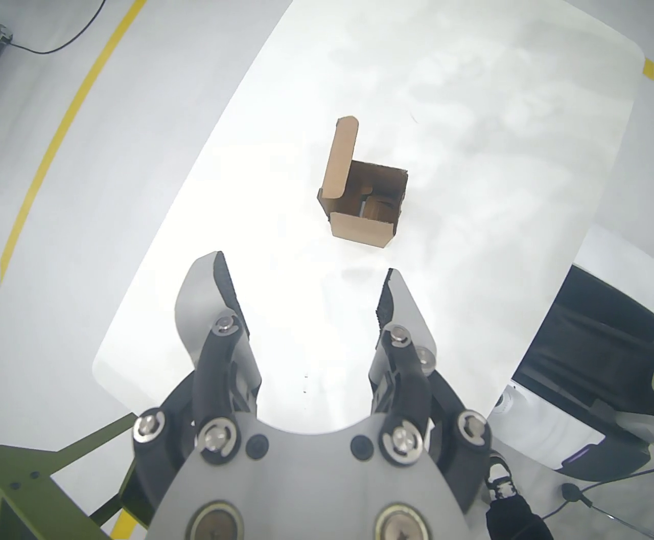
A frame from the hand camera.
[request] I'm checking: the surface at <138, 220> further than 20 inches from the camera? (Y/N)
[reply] Y
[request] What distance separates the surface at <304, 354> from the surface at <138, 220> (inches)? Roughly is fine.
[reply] 46
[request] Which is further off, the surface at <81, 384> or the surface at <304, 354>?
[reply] surface at <81, 384>
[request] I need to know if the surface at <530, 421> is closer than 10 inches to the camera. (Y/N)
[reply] N
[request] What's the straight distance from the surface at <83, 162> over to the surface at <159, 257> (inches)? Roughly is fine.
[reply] 53
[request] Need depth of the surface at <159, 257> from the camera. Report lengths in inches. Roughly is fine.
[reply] 16
